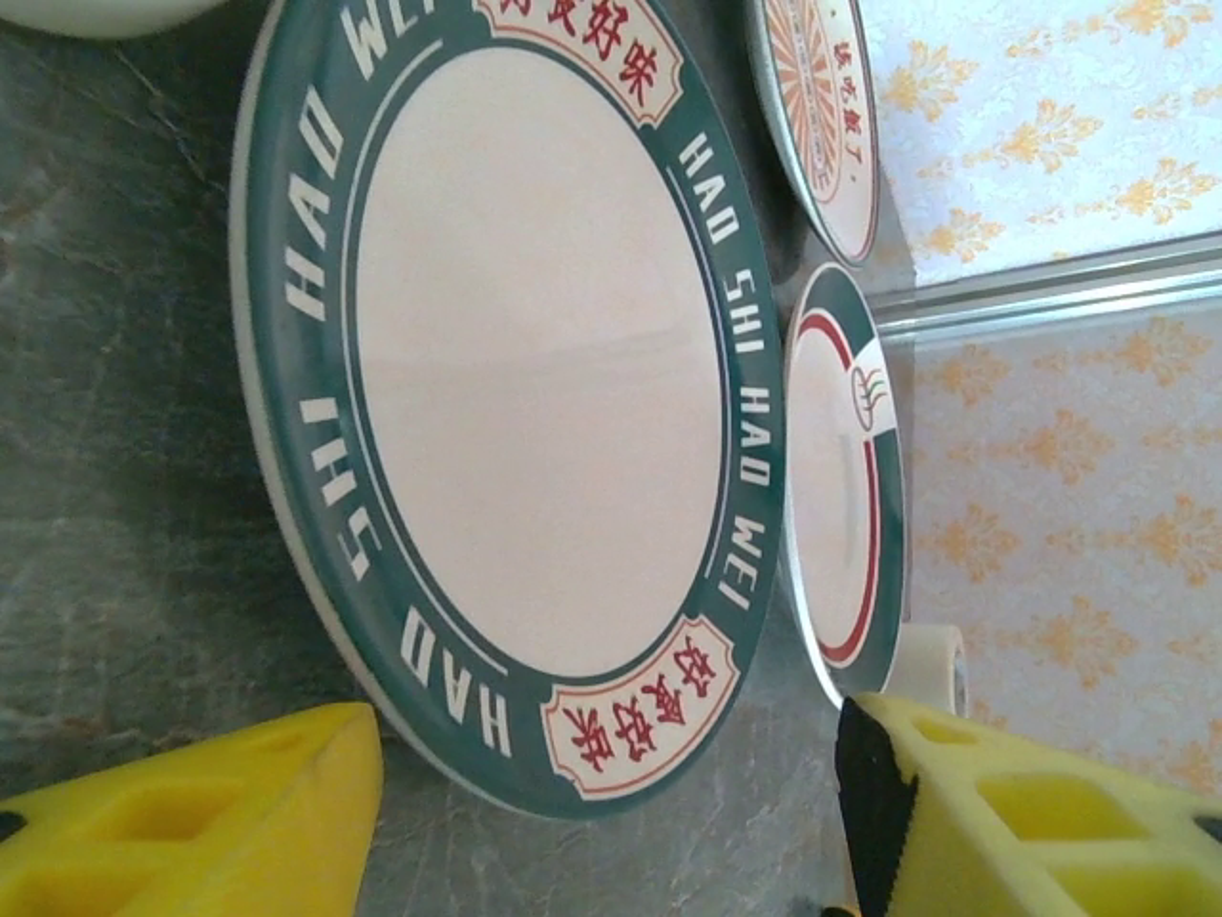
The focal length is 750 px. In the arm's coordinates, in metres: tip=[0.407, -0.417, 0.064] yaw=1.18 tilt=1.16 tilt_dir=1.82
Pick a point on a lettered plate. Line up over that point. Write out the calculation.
Lettered plate: pixel (510, 339)
Spot straight below the gripper: (446, 717)
Offset right in the image ≈ 0.028 m
Offset up in the image ≈ 0.064 m
Image right, in the arm's axes = (cos(yaw), sin(yaw)) = (cos(1.18), sin(1.18)) = (0.381, 0.925)
Image up, in the arm's axes = (-sin(yaw), cos(yaw)) = (-0.925, 0.381)
Move = offset right × image right + offset up × image up = 0.028 × (0.381, 0.925) + 0.064 × (-0.925, 0.381) = (-0.049, 0.050) m
New position = tip + move = (0.407, -0.417) + (-0.049, 0.050) = (0.358, -0.367) m
Length of the move = √((-0.049)² + 0.050²) = 0.070 m
Lined up before the move (within 0.02 m)? 0.070 ≥ 0.02, so no
